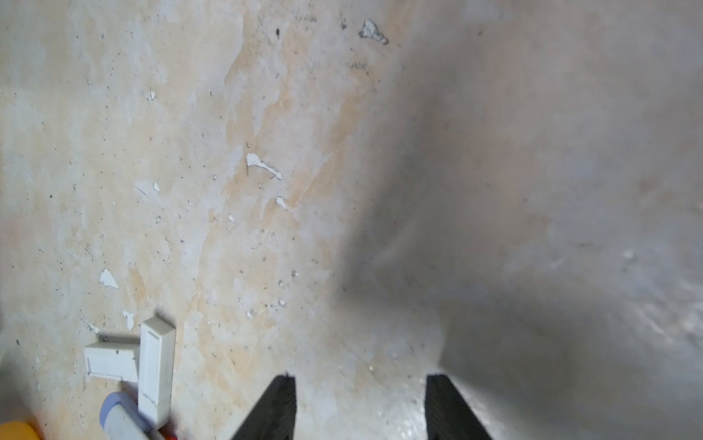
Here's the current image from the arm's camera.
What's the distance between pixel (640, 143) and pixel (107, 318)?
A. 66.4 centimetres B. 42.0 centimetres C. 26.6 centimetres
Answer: C
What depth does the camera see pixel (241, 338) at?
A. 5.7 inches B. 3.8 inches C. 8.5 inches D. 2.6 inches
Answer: A
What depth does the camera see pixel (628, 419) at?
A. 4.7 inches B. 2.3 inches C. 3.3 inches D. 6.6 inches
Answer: C
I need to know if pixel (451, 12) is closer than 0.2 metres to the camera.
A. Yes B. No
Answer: A
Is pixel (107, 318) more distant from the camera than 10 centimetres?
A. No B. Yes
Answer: B
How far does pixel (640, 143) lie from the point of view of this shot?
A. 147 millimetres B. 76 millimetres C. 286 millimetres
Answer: B
